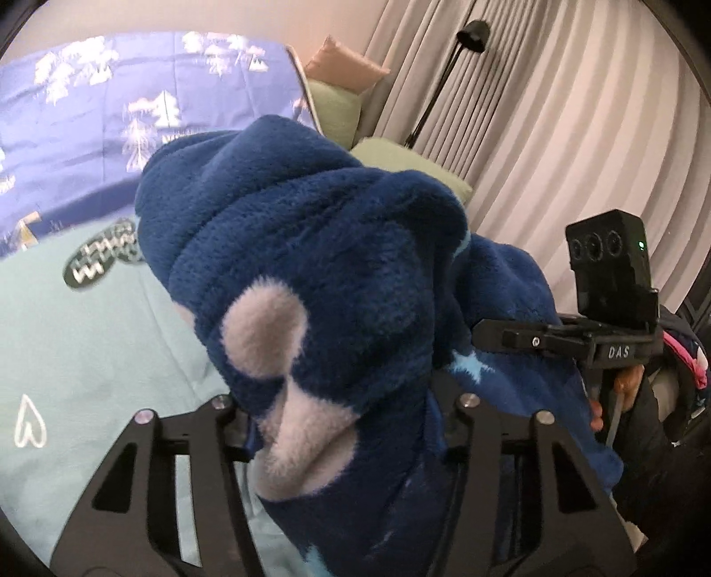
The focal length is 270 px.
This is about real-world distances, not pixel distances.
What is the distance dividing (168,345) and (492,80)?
1.339m

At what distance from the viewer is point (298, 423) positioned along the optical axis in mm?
72

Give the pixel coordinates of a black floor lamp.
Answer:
[470,35]

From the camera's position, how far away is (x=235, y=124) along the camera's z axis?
0.705 meters

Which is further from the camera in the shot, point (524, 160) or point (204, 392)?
point (524, 160)

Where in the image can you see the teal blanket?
(80,355)

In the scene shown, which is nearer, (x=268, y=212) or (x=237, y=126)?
(x=268, y=212)

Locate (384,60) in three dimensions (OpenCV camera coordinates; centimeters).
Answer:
(22.7, -122.2, 113.7)

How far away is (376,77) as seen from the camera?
109.1 centimetres

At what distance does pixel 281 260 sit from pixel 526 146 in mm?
1239

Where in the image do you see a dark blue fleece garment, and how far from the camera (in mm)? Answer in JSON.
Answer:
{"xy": [320, 275], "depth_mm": 73}

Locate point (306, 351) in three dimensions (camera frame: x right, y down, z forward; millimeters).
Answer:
(-10, 19, 73)

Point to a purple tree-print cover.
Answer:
[111,116]

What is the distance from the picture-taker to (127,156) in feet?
1.435

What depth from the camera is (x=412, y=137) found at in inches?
46.42

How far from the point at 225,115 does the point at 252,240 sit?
2.841 ft

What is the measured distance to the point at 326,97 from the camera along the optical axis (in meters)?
1.008

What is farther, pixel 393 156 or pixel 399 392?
pixel 393 156

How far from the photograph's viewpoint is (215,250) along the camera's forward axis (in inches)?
2.84

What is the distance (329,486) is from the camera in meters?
0.078

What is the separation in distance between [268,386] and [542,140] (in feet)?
4.180
